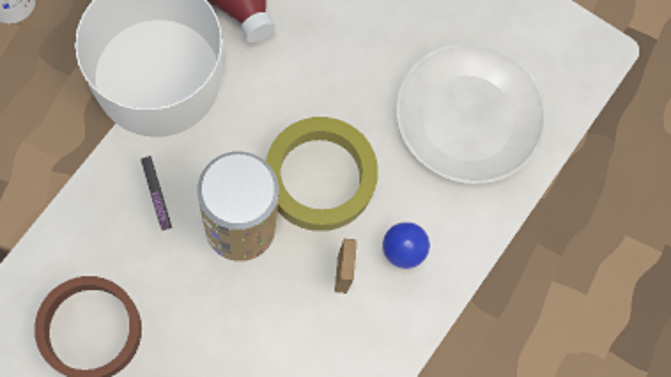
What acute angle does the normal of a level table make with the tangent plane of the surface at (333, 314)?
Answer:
90°
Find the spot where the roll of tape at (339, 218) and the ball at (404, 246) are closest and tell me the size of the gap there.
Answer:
3.0 cm
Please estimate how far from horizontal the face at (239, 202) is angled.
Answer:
0°
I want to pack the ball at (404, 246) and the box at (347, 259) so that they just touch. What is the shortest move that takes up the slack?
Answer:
2.8 cm
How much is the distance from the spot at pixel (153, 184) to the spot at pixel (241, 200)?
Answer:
13.1 cm
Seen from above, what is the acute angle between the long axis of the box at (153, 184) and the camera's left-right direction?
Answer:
72°
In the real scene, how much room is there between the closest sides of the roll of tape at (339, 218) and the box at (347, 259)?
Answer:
2.4 cm
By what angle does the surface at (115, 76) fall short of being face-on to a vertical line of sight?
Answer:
0°
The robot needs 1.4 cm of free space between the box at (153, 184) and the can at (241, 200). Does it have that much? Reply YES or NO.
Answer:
YES
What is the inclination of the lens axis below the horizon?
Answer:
72°
